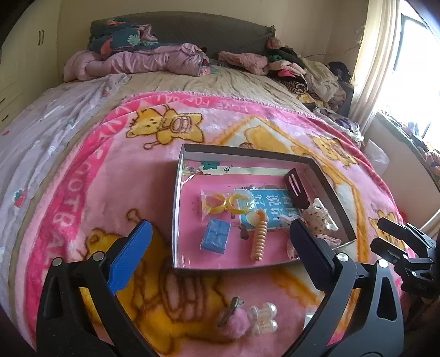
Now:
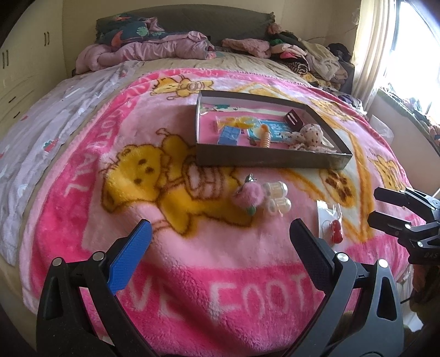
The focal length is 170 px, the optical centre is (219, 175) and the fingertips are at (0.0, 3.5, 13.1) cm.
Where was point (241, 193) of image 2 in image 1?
[225, 328]
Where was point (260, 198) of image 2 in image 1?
[244, 331]
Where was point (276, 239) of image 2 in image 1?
[257, 349]
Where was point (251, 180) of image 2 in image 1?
[238, 306]
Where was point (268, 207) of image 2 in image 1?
[253, 332]
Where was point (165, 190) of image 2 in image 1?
[143, 312]
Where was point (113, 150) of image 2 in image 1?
[81, 232]
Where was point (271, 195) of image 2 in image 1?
[257, 321]
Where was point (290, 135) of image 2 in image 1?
[291, 220]
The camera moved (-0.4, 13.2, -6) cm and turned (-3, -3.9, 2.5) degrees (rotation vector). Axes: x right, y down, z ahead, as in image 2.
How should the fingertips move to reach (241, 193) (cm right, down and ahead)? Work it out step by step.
Match in image 1: (225, 328)
Lens distortion: too large to triangulate
Depth ≈ 18.7 cm
Right of the camera = (x − centre x) × depth ÷ focal length = (241 − 219) × 18.7 ÷ 170 = 2.4 cm
Down from the camera = (y − centre y) × depth ÷ focal length = (193 − 175) × 18.7 ÷ 170 = 2.0 cm
From the fingertips = (right, down, depth) − fingertips = (2.4, 2.0, 18.7) − (0.0, 3.5, 13.1) = (2.4, -1.5, 5.6) cm
Is that point where the fingertips would close? no
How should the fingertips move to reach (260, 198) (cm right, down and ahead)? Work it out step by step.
Match in image 1: (244, 331)
Lens distortion: too large to triangulate
Depth ≈ 18.8 cm
Right of the camera ≈ 4.6 cm
Down from the camera ≈ 2.7 cm
From the fingertips = (right, down, depth) − fingertips = (4.6, 2.7, 18.8) − (0.0, 3.5, 13.1) = (4.6, -0.8, 5.7) cm
Is that point where the fingertips would close? no
